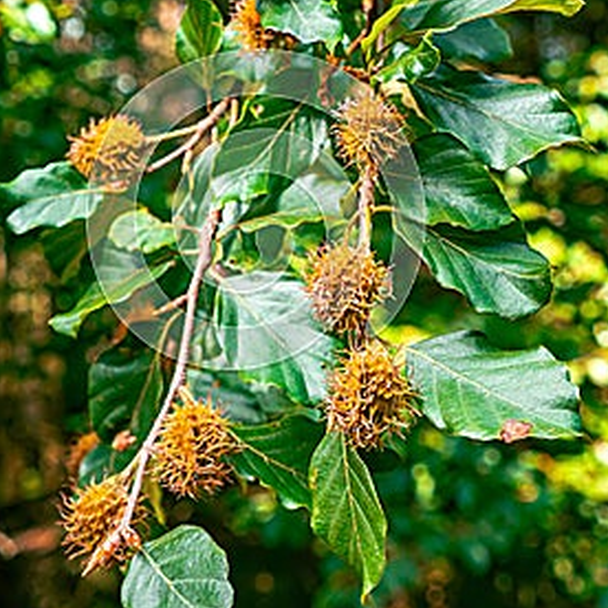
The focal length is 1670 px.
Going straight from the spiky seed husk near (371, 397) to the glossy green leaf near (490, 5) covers 4in.
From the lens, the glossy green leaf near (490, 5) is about 17in away.
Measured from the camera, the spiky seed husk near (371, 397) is 16in away.
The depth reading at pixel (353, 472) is 16in.
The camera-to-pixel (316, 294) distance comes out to 17in.
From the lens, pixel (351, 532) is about 16in away.
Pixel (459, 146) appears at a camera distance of 17in.
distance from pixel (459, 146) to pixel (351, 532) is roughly 4in
